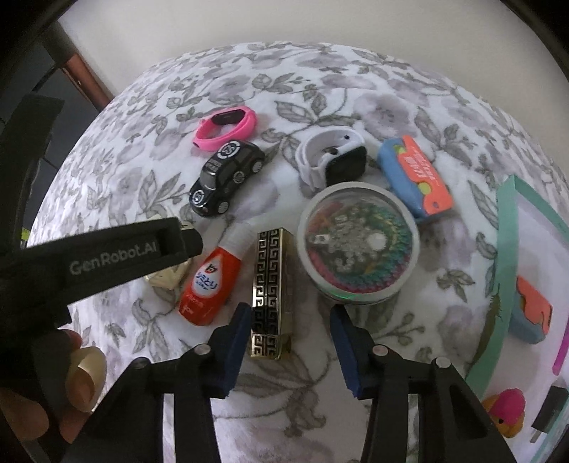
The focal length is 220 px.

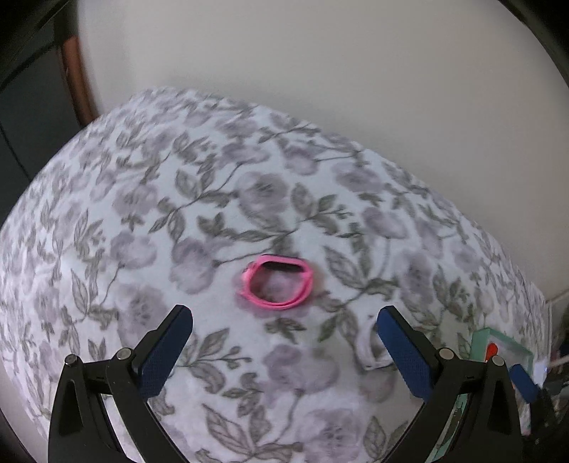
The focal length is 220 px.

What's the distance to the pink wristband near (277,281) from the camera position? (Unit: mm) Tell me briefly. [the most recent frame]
208 millimeters.

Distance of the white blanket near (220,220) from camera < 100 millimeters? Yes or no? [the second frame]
no

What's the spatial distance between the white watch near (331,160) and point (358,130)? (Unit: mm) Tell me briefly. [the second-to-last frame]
77 millimeters or so.

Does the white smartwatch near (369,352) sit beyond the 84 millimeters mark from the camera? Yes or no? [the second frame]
yes

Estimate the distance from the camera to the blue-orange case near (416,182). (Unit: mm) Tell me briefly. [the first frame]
Around 129 millimeters.

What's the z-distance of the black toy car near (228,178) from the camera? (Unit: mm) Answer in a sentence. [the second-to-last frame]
I'd say 154 millimeters.

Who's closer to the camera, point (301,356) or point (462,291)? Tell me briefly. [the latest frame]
Should be point (301,356).

